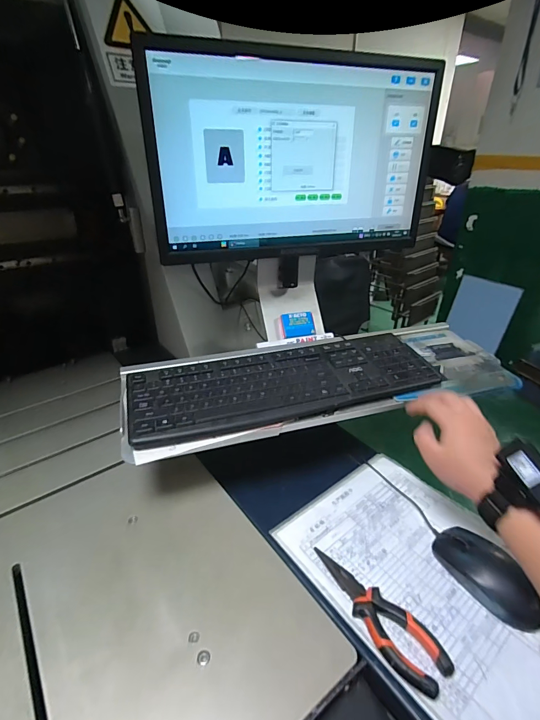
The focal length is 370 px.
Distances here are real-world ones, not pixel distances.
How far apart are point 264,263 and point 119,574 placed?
500 millimetres

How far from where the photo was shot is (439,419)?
1.392ft

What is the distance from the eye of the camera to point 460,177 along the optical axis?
2063mm

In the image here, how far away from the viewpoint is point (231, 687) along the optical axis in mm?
323

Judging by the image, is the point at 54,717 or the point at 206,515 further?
the point at 206,515

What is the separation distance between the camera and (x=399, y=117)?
21.82 inches

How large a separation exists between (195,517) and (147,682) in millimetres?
170

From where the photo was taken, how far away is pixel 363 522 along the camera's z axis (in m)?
0.469

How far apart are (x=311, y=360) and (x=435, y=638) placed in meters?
0.356

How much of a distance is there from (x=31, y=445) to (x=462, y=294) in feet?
7.787

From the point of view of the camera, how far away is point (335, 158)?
551 millimetres

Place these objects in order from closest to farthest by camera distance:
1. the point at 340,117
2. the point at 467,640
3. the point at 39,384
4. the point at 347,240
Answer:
the point at 467,640 → the point at 340,117 → the point at 347,240 → the point at 39,384

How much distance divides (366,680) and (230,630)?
0.133 metres

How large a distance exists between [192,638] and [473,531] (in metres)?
0.332

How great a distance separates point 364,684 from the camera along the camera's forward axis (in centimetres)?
33.9

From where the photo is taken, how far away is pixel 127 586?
1.296ft

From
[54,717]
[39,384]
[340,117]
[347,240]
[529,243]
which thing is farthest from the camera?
[529,243]

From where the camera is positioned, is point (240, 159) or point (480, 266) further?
point (480, 266)

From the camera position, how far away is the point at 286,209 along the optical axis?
1.838ft

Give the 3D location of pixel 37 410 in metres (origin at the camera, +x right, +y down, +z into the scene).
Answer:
(-0.426, 0.093, 0.678)

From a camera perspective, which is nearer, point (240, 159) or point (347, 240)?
point (240, 159)

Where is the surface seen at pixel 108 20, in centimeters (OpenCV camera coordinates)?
(-30.3, -63.6, 69.5)

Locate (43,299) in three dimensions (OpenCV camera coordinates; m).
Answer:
(-1.036, -0.276, 1.694)
